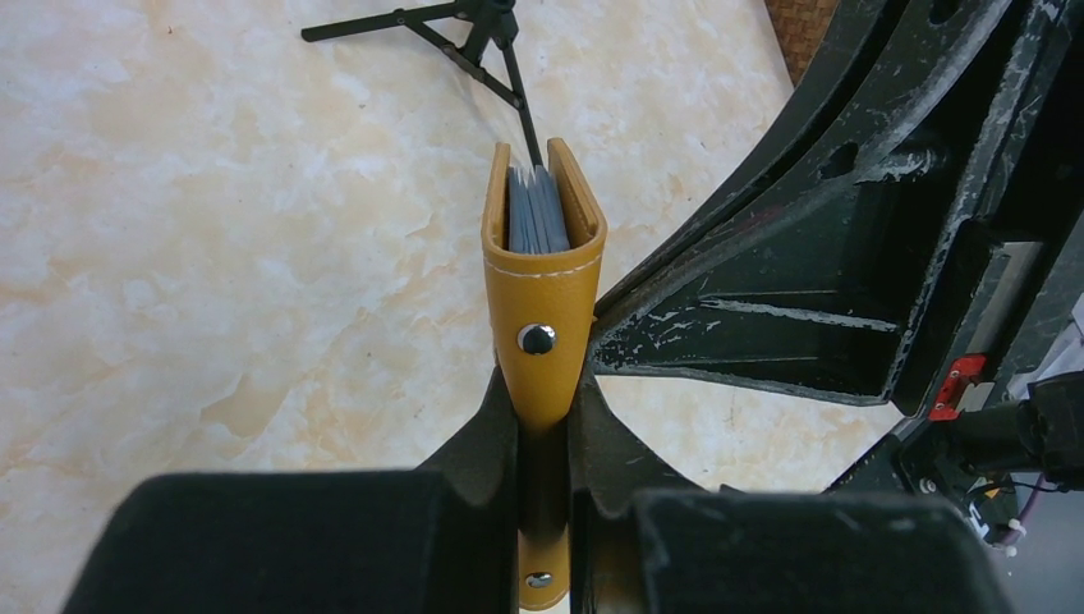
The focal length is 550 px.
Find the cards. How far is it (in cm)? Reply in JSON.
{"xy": [537, 211], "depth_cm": 11.4}
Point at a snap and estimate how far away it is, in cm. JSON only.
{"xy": [537, 338], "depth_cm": 9.8}
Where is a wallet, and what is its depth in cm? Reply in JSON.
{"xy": [542, 288], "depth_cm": 9.4}
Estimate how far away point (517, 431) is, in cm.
10.2
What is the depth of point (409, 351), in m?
0.334
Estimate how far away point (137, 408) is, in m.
0.271
